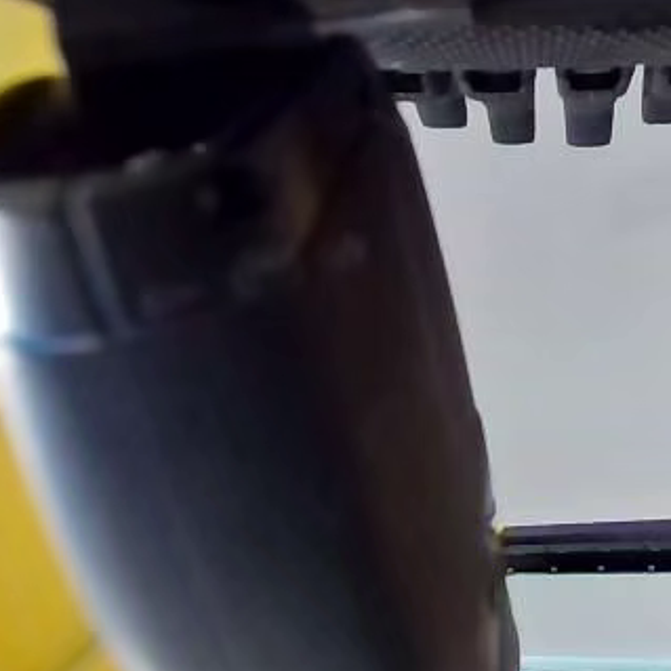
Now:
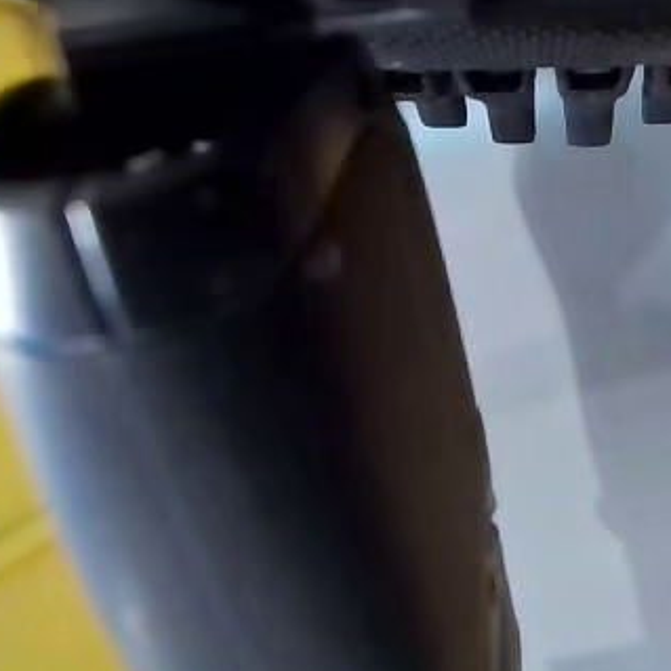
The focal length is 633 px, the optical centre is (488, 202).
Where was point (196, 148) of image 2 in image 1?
on the gripper
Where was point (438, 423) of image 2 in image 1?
on the gripper
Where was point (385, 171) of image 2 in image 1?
on the gripper
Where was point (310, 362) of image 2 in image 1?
on the gripper
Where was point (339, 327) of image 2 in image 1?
on the gripper
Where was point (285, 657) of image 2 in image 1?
on the gripper
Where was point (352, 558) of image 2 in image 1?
on the gripper
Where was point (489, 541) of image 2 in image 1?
on the gripper
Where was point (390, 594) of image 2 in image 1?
on the gripper
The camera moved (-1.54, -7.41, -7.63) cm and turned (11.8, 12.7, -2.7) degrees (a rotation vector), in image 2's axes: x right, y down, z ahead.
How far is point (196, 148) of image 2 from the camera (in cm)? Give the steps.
Match in image 1: it moves with the camera, so can't triangulate
Depth by eye ≈ 4.7 cm
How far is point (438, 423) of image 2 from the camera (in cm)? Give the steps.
Match in image 1: it moves with the camera, so can't triangulate
Depth by eye ≈ 6.9 cm
